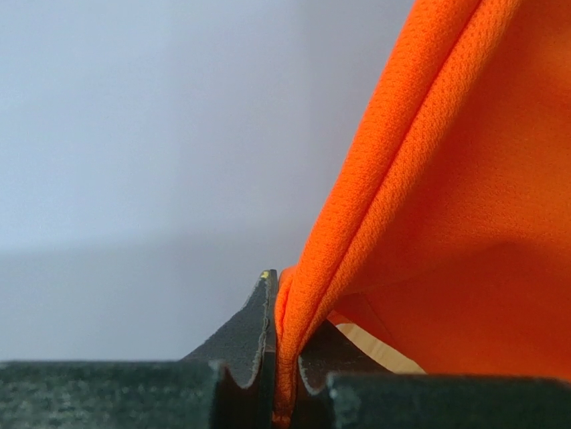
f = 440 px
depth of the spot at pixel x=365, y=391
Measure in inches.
1.2 inches

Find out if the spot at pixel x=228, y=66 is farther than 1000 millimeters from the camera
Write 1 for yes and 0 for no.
0

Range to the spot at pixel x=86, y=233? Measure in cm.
62.0 centimeters

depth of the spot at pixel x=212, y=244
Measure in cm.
70.5 centimeters

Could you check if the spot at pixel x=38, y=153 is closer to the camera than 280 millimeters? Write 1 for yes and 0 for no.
0

